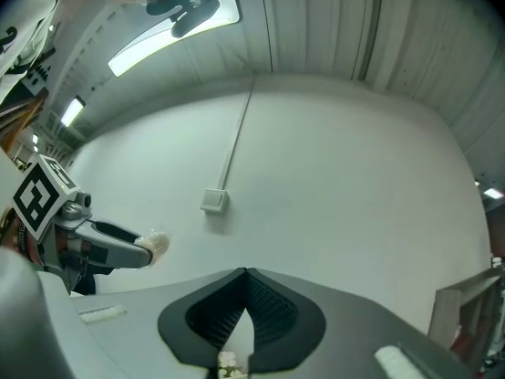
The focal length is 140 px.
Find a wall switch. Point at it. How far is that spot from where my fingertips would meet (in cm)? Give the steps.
Where the fingertips would meet: at (241, 267), depth: about 10.7 cm
Wall switch: at (216, 199), depth: about 49.1 cm
Forward = object depth - fingertip depth = 49.1 - 10.7 = 38.4 cm
Right of the fingertips: about -11.4 cm
Down from the fingertips: about -6.3 cm
Distance = sqrt(forward^2 + right^2 + down^2) = sqrt(38.4^2 + (-11.4)^2 + (-6.3)^2) = 40.5 cm
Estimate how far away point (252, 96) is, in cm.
79.2
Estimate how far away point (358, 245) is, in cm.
38.8
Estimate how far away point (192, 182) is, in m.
0.60
